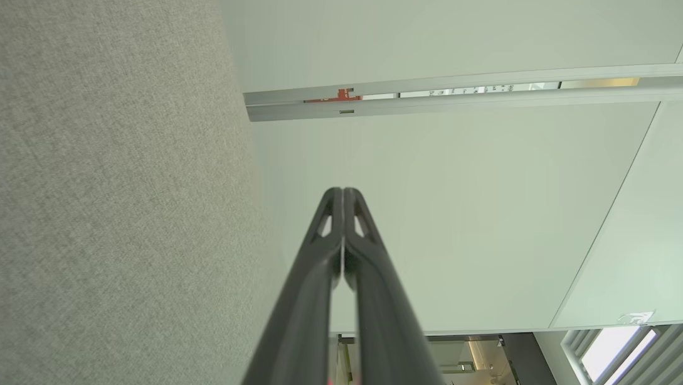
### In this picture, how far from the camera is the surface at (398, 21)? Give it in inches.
24.7 inches

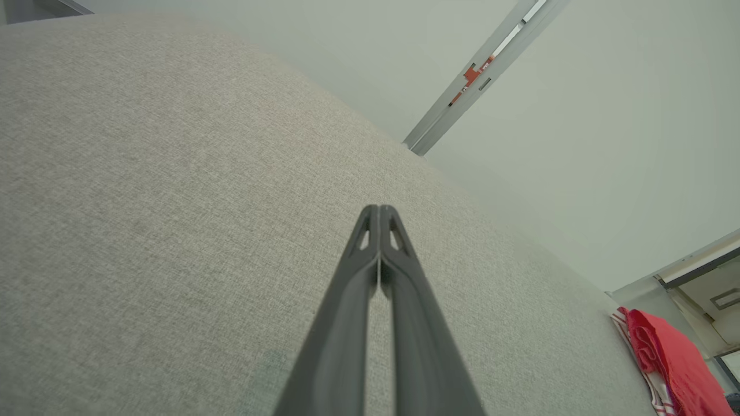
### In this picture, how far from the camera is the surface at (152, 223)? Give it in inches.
6.6 inches

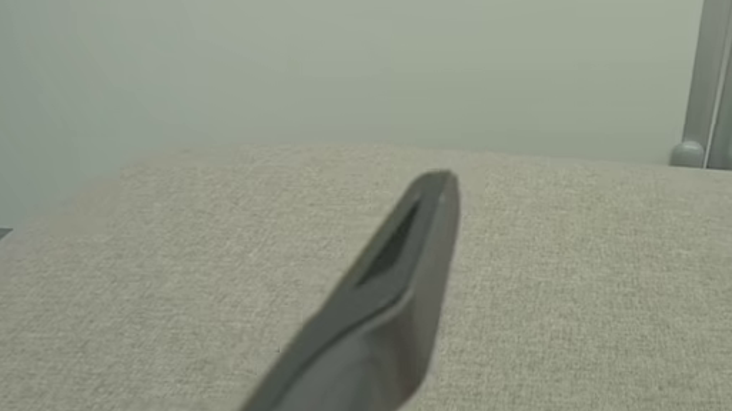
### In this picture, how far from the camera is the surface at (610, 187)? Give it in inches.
16.8 inches

